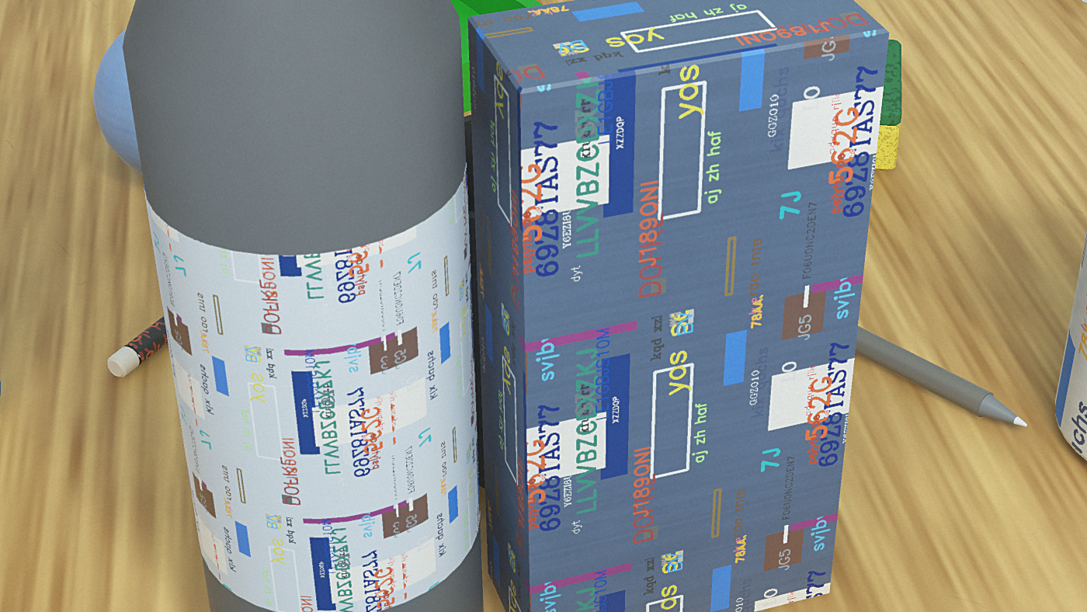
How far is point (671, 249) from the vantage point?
0.441 metres

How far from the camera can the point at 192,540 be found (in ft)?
1.807

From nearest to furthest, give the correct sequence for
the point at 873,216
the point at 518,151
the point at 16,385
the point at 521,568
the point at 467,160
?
the point at 518,151 → the point at 521,568 → the point at 467,160 → the point at 16,385 → the point at 873,216

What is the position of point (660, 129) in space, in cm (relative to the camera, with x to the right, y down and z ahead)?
(2.7, -4.1, 42.1)

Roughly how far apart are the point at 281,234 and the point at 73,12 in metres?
0.495

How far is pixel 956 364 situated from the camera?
62.0cm

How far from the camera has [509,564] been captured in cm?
50.6

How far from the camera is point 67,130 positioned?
2.495ft

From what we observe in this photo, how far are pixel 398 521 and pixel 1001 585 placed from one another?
187 millimetres

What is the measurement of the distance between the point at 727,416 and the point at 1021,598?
0.116 m

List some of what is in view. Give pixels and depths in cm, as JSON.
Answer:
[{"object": "box", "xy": [669, 294], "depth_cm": 44.9}]

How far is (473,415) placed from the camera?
0.470 m

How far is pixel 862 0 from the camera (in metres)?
0.855

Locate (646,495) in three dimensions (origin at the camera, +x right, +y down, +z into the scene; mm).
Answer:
(27, 50, 483)

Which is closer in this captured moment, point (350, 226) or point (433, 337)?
point (350, 226)

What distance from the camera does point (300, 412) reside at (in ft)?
1.407

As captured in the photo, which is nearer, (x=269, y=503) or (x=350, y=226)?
(x=350, y=226)

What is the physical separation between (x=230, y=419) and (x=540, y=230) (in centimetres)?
8.7
